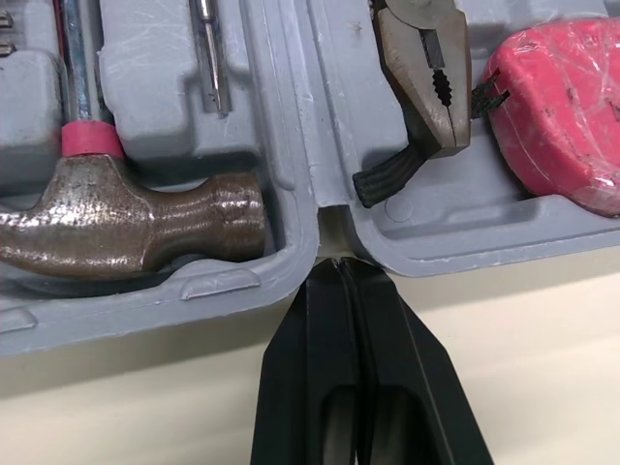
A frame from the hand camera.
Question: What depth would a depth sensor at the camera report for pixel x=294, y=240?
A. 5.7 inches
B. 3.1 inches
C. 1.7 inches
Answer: B.

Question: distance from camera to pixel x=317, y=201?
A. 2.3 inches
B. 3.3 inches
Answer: B.

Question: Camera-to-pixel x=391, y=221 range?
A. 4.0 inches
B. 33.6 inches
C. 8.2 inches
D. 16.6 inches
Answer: A.

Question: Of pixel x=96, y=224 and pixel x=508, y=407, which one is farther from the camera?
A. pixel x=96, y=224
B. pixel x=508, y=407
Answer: B.

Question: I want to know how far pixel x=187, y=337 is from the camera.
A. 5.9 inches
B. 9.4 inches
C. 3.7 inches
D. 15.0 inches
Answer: C.

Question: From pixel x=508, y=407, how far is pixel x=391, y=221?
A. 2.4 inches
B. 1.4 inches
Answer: A.

